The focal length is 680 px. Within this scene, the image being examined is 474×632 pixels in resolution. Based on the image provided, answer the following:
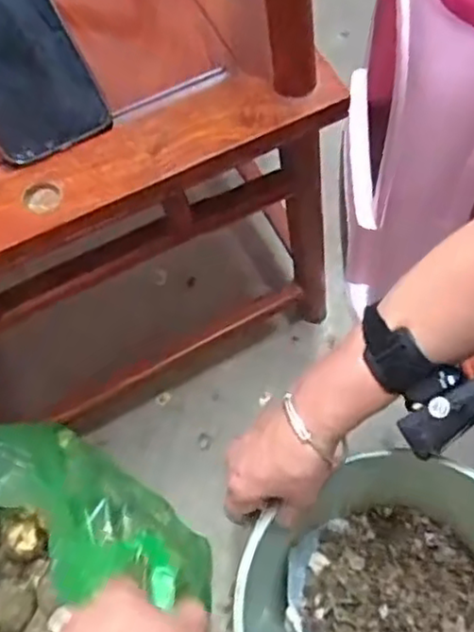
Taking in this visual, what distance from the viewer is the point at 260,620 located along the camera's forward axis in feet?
2.105

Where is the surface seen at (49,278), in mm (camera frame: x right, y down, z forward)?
(-147, -31, 570)

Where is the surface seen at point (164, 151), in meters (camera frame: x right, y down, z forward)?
(-0.048, -0.114, 0.476)

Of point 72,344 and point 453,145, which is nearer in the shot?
point 453,145

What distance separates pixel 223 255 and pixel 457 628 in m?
0.485

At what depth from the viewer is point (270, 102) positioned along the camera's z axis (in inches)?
19.13

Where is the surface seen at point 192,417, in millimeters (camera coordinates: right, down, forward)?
(-49, 119, 818)

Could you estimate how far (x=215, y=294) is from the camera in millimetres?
867

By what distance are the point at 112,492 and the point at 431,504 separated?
305 millimetres

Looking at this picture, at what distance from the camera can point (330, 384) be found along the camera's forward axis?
1.455 ft

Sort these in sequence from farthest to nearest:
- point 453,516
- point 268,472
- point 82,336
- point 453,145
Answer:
point 82,336 → point 453,516 → point 453,145 → point 268,472

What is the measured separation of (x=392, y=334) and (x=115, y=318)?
522 mm

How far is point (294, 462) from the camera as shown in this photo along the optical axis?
18.24 inches

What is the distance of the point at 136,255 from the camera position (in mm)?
565

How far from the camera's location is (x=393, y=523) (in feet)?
2.108

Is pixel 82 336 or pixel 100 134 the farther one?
pixel 82 336

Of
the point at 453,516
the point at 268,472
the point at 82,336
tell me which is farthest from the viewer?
the point at 82,336

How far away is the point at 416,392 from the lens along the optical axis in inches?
17.04

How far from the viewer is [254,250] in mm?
837

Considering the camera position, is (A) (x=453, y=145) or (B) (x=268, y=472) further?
(A) (x=453, y=145)

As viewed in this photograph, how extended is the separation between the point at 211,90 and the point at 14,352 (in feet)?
1.627

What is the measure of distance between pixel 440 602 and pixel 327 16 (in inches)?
31.76

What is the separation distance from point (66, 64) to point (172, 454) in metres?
0.455
